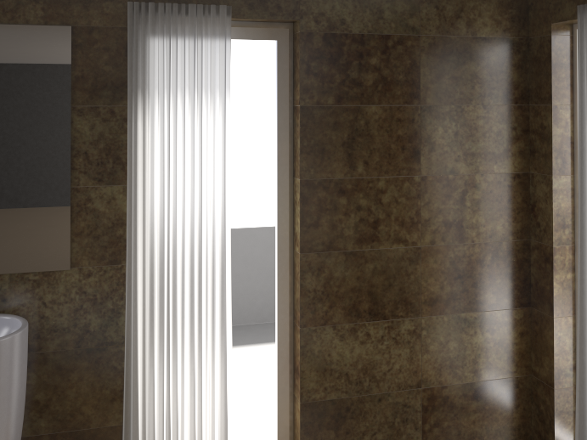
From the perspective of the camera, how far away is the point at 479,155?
3.80 m

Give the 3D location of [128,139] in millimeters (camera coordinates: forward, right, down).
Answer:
(3295, -737, -360)

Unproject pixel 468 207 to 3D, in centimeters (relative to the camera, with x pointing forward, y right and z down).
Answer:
(382, 91, -7)

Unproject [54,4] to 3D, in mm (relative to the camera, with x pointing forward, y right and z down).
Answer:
(3154, -1055, -943)

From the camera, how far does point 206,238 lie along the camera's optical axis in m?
3.46

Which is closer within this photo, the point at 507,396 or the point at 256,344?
the point at 507,396

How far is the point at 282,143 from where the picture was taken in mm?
3621

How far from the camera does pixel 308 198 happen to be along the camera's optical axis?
3592 millimetres

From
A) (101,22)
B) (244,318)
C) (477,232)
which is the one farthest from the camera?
(244,318)

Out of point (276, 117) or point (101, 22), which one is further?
point (276, 117)

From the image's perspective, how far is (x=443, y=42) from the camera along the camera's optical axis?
12.0ft

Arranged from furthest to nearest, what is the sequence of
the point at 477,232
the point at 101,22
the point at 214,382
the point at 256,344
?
the point at 256,344
the point at 477,232
the point at 214,382
the point at 101,22

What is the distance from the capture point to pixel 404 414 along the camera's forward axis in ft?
12.8

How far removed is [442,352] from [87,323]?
5.76ft

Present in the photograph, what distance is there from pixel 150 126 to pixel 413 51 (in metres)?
1.36

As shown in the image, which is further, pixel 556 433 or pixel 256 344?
pixel 256 344

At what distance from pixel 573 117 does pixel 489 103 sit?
0.42 meters

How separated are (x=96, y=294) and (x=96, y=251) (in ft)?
0.63

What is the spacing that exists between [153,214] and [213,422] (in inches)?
39.3

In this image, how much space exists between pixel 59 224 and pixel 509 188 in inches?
88.3

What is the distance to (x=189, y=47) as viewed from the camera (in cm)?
330

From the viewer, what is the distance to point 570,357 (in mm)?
3864

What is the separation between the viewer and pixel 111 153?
10.9 feet
